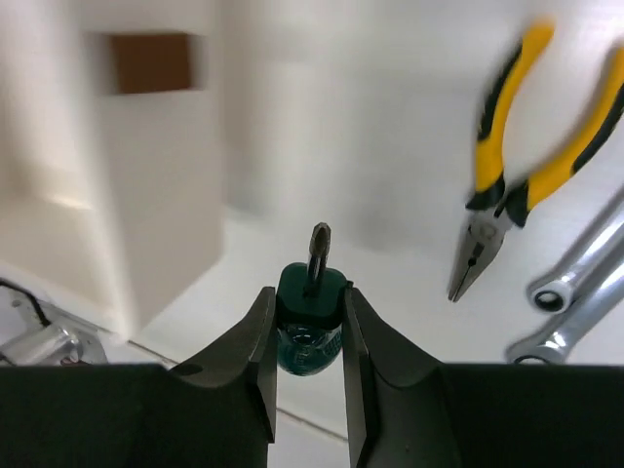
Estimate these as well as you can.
Q1. Tell me how far it is between the screwdriver located at (308, 336) and the yellow-handled pliers located at (554, 175). Report lengths in inches. Tell me briefly.
A1. They're about 6.1 inches apart.

Q2. Tell me how far it is between the surface at (564, 117) and the surface at (419, 178). Report lengths in inches. Tell me briefly.
A2. They're about 3.2 inches apart.

Q3. Tell me how far it is between the surface at (175, 183) and the surface at (480, 40). Report lengths in inches. Tell me briefly.
A3. They're about 6.6 inches apart.

Q4. Tell me how far it is between the surface at (160, 210) and the surface at (513, 171). Report lengths in inches. Tell me briefly.
A4. They're about 7.4 inches apart.

Q5. From the camera, how far is the yellow-handled pliers located at (554, 175) (inches)? Tell me briefly.
A5. Approximately 7.7 inches.

Q6. Looking at this photo, what's the depth of the screwdriver located at (308, 336) (inches)? Tell me briefly.
A6. Somewhere near 5.2 inches.

Q7. i need the depth for the surface at (160, 210)
Report lengths in inches. Tell me briefly.
A7. The surface at (160, 210) sits about 6.9 inches away.

